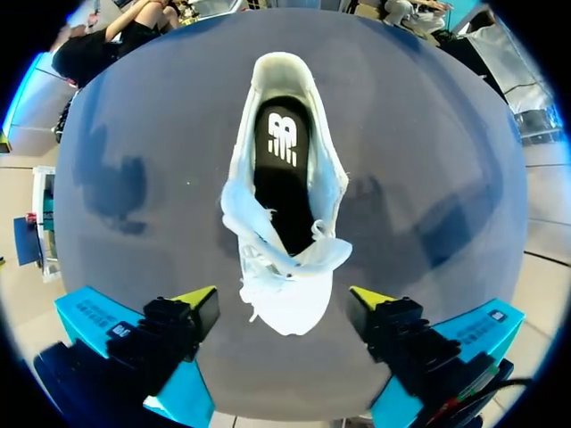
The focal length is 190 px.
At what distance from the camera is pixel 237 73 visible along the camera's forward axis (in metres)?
0.220

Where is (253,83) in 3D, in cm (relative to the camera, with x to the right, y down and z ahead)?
(-2.6, -11.4, 12.9)

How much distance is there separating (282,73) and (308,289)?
0.640 ft

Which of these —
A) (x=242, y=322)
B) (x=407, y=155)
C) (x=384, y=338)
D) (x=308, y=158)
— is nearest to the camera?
(x=384, y=338)

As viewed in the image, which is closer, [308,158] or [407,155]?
[308,158]

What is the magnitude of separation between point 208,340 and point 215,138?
0.318 m

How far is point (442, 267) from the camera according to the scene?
8.92 inches

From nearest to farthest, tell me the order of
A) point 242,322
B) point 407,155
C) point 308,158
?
point 308,158 < point 407,155 < point 242,322

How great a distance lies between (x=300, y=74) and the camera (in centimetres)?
11.9

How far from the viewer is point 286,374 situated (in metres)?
0.251

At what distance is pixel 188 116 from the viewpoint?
8.98 inches

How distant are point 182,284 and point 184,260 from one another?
4.1 cm

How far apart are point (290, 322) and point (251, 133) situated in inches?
7.68

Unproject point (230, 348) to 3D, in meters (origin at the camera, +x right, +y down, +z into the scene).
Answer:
(-0.089, 0.217, 0.251)

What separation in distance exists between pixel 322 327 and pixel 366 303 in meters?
0.202

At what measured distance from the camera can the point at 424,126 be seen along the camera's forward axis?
0.213m

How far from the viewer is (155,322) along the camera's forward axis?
5.8 centimetres

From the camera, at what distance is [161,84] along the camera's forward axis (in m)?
0.225

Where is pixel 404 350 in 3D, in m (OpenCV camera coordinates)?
(0.041, 0.046, 0.042)

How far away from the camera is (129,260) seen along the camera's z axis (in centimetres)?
25.0

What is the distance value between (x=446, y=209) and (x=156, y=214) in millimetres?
457

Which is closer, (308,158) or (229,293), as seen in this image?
(308,158)

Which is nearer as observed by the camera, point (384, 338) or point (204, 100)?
point (384, 338)
